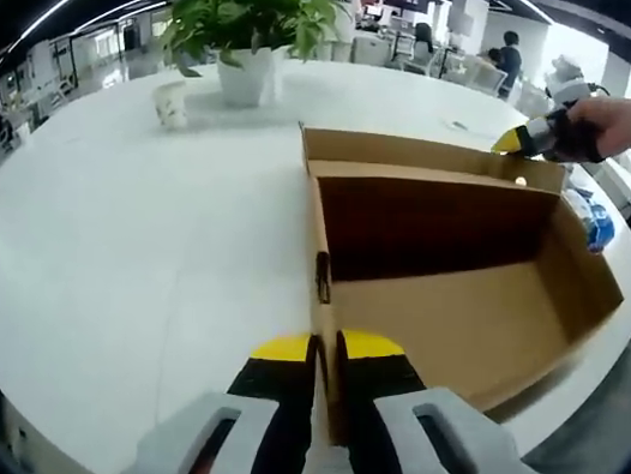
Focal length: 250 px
### camera to the spot at <450, 34> distance pls
a. 1261 mm b. 2371 mm
b

### Determine the additional camera distance of the spot at <284, 154> over the box at <452, 292>.
a. 142 mm b. 96 mm c. 65 mm d. 44 mm
a

### What's the depth of the spot at <361, 67> in this frame?
a. 2083 mm b. 819 mm c. 1306 mm d. 3321 mm
b

### Compute the depth of the spot at <192, 348> in camera coordinates.
a. 346 mm b. 166 mm c. 1513 mm d. 724 mm
b

### What's the camera depth reading for the spot at <254, 274>?
a. 216 mm b. 106 mm
a

### Which is the more distant of the spot at <292, 174> and the spot at <413, 316>?
a. the spot at <413, 316> b. the spot at <292, 174>
b

